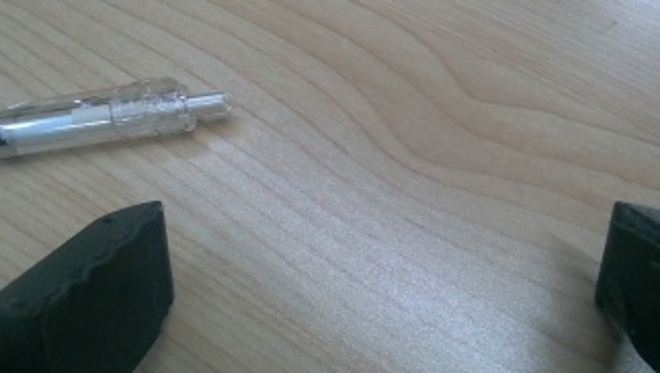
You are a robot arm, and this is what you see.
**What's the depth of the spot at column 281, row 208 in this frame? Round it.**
11 centimetres

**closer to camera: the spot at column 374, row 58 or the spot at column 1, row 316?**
the spot at column 1, row 316

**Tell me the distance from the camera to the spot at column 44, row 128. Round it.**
11 centimetres

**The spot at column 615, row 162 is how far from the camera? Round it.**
11 centimetres

